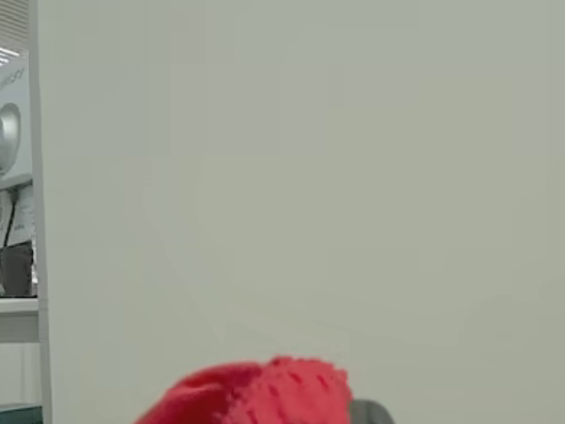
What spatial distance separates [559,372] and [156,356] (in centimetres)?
50.2

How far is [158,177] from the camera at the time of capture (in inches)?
35.95

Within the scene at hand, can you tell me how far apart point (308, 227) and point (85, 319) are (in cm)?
37.9

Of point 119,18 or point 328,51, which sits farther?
point 119,18

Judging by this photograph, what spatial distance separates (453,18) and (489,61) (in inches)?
2.28

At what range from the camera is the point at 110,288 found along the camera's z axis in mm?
951

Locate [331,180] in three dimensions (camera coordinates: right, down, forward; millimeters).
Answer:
(51, -32, 763)

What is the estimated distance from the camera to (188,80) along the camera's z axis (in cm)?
89.5

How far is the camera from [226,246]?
84.0 cm

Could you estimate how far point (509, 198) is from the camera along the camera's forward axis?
2.119ft

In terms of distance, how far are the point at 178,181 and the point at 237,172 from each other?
3.58 inches

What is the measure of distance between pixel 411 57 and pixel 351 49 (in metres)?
0.068

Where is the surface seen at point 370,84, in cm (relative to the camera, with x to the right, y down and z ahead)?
(8.9, -12.4, 74.7)

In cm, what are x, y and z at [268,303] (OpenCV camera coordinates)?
(-1.7, 10.1, 79.5)

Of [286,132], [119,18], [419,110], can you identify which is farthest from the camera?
[119,18]

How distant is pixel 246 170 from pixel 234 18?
169 mm

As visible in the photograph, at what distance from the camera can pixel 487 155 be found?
2.178 feet

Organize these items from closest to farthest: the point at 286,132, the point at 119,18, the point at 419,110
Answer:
1. the point at 419,110
2. the point at 286,132
3. the point at 119,18

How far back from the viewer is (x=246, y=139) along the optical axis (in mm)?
835

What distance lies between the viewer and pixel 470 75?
0.685 m

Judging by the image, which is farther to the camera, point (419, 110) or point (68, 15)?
point (68, 15)

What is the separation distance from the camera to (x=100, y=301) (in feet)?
3.148

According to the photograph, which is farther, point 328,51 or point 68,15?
point 68,15
